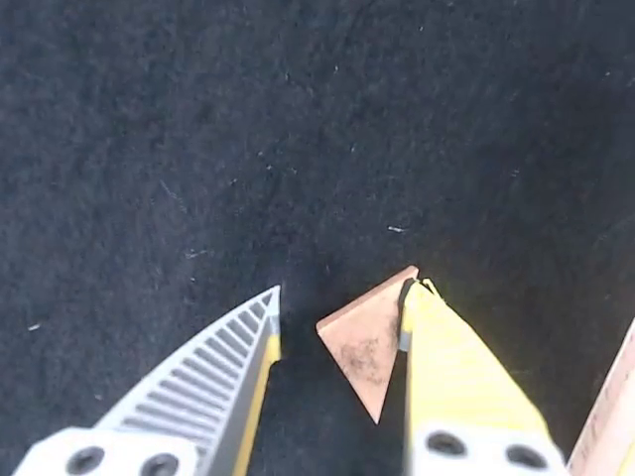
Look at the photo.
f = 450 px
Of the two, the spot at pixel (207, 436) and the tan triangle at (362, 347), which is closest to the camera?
The spot at pixel (207, 436).

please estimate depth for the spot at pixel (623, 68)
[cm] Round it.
14 centimetres.

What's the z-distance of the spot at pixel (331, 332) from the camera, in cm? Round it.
13 centimetres.

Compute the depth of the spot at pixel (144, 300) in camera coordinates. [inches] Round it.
5 inches.

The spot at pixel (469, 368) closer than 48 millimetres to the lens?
No.

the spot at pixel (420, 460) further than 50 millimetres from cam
Yes.

